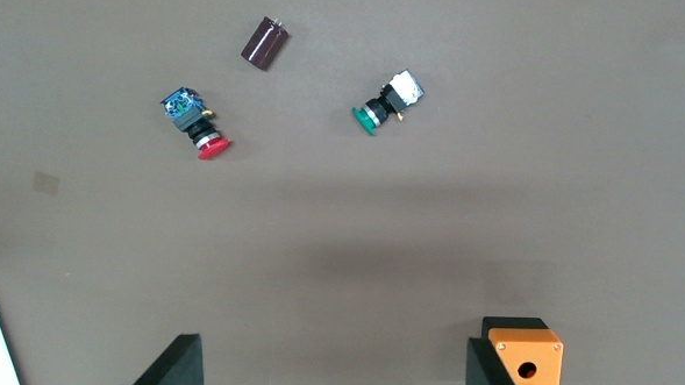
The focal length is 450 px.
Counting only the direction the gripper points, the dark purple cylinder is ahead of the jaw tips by 13.8 inches.
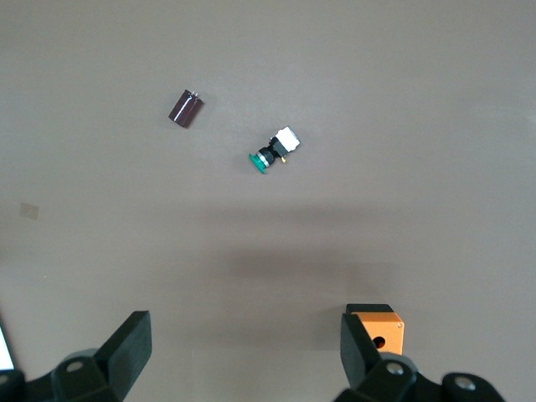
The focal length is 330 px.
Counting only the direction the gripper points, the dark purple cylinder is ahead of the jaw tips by 13.8 inches.
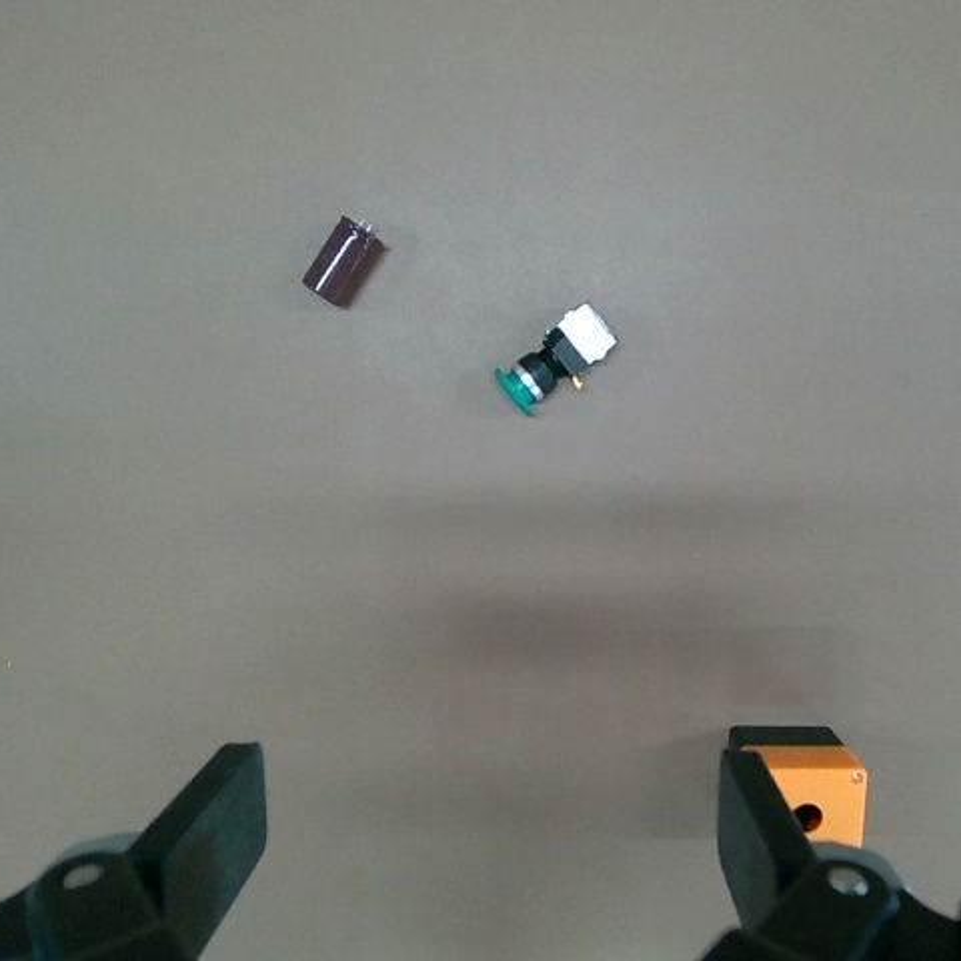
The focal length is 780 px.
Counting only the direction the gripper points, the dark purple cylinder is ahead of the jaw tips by 13.9 inches.
